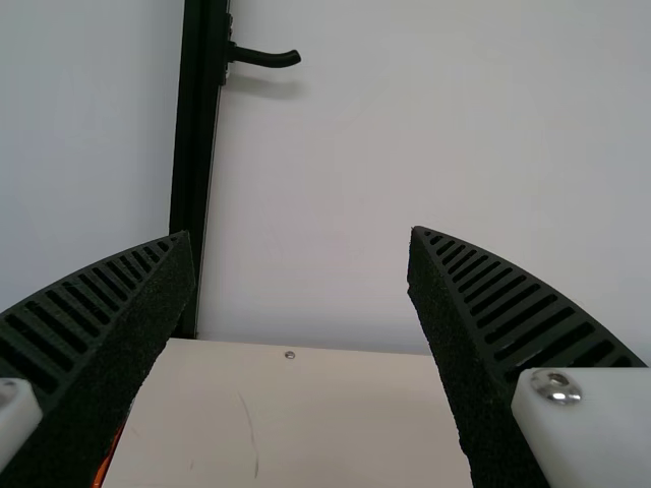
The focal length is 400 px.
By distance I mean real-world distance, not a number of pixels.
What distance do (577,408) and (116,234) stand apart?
22.61 inches

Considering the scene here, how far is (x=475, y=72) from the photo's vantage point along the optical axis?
550mm

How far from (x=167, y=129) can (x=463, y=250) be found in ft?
1.612

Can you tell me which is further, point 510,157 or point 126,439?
point 510,157

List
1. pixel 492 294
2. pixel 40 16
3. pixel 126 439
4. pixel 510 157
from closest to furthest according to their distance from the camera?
pixel 492 294 → pixel 126 439 → pixel 40 16 → pixel 510 157

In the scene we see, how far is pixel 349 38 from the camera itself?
51.8 cm

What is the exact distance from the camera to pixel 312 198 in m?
0.564

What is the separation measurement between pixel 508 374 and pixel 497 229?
0.586 meters

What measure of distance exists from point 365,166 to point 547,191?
0.291 metres

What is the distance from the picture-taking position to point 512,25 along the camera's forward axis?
0.541m

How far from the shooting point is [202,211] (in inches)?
20.54

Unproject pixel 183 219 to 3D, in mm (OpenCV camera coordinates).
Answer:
(-186, -24, 518)

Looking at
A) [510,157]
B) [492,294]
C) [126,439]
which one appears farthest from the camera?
[510,157]

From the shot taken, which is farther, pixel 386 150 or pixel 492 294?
pixel 386 150

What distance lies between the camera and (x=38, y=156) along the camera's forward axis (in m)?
0.498

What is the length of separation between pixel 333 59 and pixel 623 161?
1.558 feet

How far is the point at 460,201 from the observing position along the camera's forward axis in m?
0.594

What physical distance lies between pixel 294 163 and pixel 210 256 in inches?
7.01

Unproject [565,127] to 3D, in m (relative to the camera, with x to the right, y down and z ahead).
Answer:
(0.357, -0.164, 0.586)

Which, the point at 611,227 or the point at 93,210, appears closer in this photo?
the point at 93,210

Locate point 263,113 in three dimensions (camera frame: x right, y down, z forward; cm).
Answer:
(-8.2, -16.6, 52.7)

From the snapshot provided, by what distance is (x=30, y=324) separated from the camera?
0.083 meters

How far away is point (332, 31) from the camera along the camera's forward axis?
1.682 feet
